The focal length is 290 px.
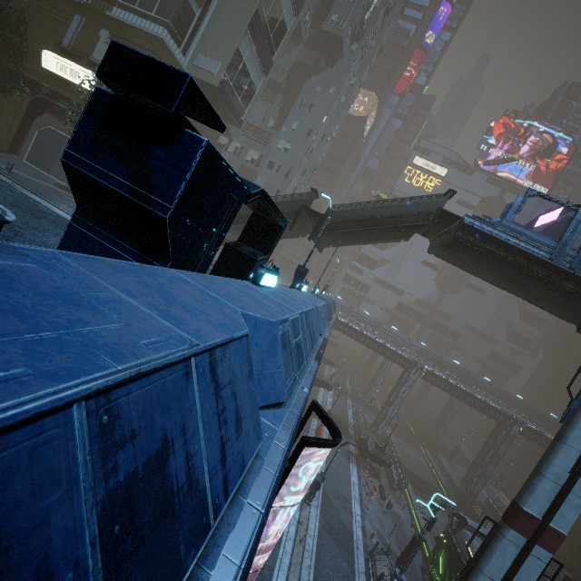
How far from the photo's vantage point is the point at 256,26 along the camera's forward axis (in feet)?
75.7

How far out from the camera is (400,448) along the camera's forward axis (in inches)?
1736

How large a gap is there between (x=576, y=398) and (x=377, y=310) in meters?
66.4

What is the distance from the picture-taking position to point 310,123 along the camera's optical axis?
126 ft

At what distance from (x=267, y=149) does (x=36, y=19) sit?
23.8 metres

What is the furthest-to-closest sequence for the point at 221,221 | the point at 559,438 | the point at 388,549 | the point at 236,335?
1. the point at 388,549
2. the point at 559,438
3. the point at 221,221
4. the point at 236,335

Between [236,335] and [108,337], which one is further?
[236,335]

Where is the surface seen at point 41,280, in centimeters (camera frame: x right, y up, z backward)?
(-118, 5, -138)

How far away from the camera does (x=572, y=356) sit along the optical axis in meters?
70.3

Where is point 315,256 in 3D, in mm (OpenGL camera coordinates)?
(6590, 8987, -76688)

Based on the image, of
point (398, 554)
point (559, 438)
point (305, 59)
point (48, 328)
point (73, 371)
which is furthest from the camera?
point (305, 59)

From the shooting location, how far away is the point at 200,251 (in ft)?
14.7

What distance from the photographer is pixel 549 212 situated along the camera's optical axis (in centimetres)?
1684

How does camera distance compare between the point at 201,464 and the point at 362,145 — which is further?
the point at 362,145

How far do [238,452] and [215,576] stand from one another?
5.79 feet

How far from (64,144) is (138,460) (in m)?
27.9

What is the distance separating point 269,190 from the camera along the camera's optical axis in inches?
1545

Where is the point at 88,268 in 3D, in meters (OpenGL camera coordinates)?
(-1.29, 0.14, -1.86)

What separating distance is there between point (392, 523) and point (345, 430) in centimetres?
1265

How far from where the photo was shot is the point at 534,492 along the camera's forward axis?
13.3m

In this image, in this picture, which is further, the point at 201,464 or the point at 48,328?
the point at 201,464

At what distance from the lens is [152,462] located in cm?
113

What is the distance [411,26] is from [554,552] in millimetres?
86063
